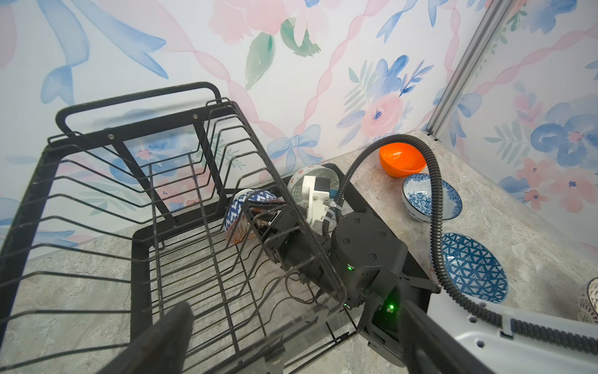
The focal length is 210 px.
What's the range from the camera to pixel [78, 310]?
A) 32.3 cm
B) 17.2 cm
A) 32.3 cm

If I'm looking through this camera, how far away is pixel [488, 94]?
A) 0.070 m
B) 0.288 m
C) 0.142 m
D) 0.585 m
D) 0.585 m

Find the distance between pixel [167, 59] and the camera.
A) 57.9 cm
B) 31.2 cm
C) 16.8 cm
B) 31.2 cm

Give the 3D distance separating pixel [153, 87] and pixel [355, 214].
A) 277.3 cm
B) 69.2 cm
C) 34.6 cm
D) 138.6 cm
C) 34.6 cm

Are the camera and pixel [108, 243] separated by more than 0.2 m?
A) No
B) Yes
B) Yes

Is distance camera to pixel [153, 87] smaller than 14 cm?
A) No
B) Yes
A) No

